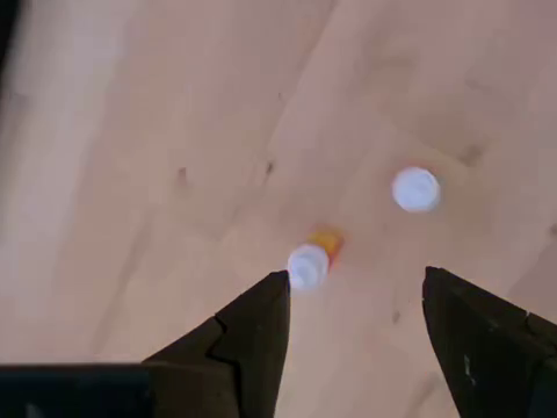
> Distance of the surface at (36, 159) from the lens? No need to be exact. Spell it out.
two hundred fifty-eight millimetres
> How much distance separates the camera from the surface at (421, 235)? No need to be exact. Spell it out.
one hundred eighty-four millimetres
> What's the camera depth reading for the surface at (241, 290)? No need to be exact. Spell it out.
two hundred twenty-seven millimetres
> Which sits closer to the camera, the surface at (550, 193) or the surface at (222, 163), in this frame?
the surface at (550, 193)
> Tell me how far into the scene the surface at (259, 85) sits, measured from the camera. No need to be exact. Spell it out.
one hundred ninety-seven millimetres
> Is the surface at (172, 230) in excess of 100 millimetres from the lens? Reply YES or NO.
YES
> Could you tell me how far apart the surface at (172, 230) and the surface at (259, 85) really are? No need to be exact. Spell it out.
one hundred one millimetres
